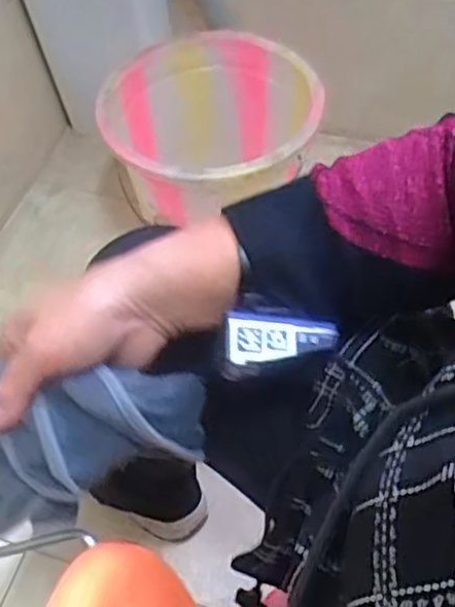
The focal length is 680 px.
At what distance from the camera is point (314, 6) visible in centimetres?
114.8

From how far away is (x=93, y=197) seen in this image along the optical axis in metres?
1.25

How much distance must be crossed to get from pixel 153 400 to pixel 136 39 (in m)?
0.89

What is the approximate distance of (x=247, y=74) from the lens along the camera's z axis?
104.8 cm

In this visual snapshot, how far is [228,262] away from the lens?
1.262ft

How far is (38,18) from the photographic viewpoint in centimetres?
111.9

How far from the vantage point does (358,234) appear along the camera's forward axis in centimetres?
38.6

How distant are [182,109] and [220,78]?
82mm

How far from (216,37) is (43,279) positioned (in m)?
0.45

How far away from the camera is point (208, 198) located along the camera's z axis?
90.0cm

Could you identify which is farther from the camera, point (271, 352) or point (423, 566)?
point (271, 352)

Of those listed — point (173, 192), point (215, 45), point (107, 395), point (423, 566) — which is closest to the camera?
point (423, 566)

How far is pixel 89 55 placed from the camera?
1.17 meters

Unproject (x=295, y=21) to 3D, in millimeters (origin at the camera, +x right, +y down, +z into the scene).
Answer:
(121, -499, 1208)

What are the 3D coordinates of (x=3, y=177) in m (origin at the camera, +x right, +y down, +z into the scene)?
(-0.386, -0.217, 1.166)

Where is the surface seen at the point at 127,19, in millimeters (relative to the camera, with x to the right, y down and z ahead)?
(-159, -451, 1082)

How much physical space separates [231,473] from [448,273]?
0.23 meters

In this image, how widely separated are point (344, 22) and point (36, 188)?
623mm

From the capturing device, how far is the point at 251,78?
1054 millimetres

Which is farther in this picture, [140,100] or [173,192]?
[140,100]

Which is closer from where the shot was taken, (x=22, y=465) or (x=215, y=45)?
(x=22, y=465)

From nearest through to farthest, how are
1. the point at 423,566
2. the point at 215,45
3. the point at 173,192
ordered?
the point at 423,566 < the point at 173,192 < the point at 215,45

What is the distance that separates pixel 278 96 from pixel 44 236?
1.548 feet
